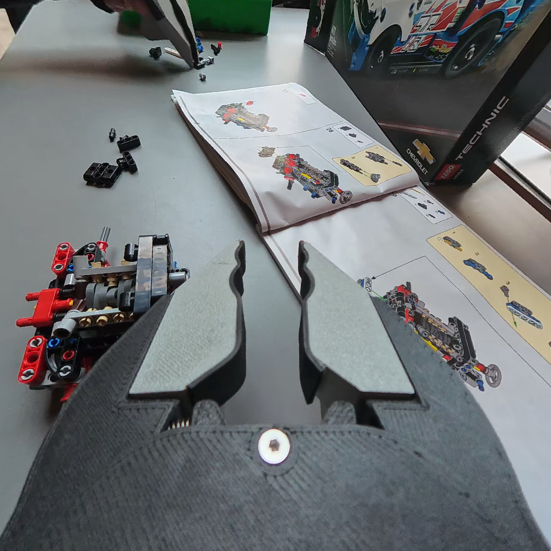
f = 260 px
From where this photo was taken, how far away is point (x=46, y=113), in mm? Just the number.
286
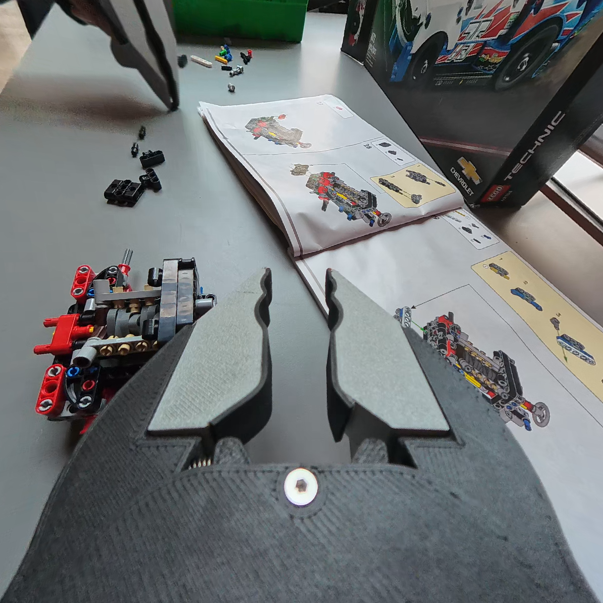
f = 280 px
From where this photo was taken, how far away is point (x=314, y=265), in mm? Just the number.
217
